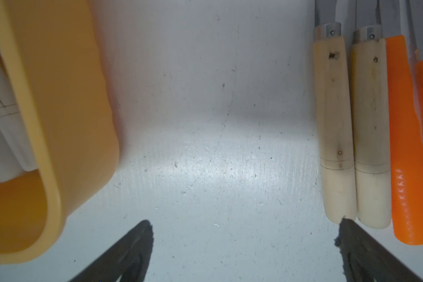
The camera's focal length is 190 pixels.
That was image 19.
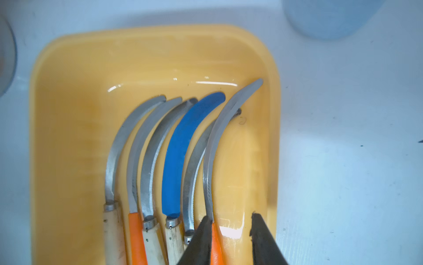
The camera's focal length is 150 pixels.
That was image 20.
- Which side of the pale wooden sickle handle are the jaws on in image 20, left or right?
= right
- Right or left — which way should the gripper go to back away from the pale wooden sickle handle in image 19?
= left
